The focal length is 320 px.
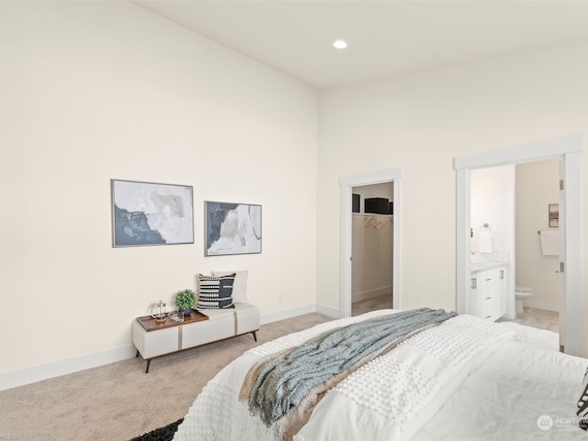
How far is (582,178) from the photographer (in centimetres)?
313

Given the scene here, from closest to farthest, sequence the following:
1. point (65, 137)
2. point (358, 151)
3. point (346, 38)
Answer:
point (65, 137) → point (346, 38) → point (358, 151)

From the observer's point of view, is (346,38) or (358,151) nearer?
(346,38)

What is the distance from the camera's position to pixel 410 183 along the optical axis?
4.20 m

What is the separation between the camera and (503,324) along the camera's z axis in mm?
2315

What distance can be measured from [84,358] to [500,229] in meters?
5.48

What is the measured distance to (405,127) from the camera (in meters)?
4.25

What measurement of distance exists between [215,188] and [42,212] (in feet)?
5.71

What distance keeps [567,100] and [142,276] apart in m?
4.56

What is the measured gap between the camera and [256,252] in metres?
4.36

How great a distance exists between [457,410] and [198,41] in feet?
13.7

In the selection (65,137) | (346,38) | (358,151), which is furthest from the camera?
(358,151)

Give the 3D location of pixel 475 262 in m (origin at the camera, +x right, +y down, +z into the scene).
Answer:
(2.59, 0.61, 4.72)

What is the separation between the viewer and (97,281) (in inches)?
120

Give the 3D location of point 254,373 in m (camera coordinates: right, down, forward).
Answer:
(-0.18, 0.70, 1.48)

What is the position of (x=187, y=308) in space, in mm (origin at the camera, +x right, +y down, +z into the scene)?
(-1111, 915, 3339)

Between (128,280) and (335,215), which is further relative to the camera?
(335,215)

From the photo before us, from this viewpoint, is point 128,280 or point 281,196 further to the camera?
point 281,196

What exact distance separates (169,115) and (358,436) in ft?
11.4

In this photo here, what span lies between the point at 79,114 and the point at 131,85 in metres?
0.62

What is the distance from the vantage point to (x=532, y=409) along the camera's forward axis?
1.27m

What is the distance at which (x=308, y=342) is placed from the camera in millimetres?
1757

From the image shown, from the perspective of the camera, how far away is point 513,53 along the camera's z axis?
3530 millimetres
